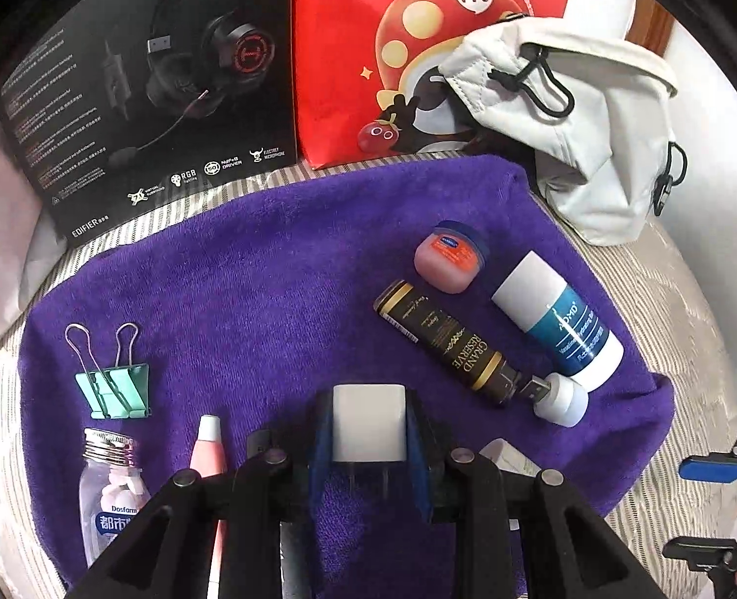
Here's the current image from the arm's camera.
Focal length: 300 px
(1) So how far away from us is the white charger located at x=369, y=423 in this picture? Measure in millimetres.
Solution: 99 mm
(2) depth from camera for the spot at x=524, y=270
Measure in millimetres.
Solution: 131 mm
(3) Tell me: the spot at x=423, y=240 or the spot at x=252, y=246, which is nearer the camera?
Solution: the spot at x=252, y=246
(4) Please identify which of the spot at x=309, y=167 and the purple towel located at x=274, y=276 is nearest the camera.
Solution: the purple towel located at x=274, y=276
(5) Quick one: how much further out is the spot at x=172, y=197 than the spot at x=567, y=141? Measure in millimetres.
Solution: 54 mm
